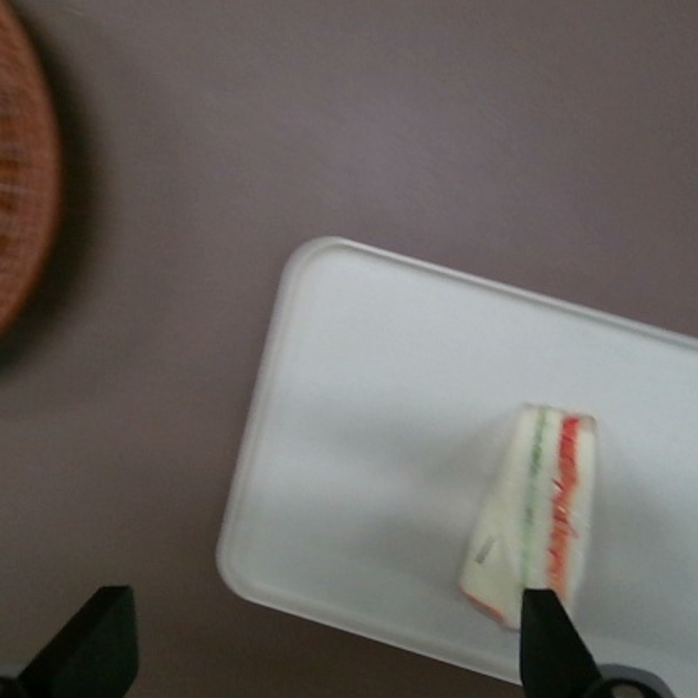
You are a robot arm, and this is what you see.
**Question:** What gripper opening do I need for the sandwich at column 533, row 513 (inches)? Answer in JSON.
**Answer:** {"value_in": 2.7}

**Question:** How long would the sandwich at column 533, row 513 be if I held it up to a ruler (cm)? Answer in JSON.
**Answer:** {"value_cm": 14.1}

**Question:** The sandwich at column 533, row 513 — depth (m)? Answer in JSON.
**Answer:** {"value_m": 0.401}

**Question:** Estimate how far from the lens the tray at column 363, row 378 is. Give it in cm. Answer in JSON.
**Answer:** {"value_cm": 43.9}

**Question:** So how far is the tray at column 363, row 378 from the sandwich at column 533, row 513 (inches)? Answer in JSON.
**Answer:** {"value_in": 5.5}

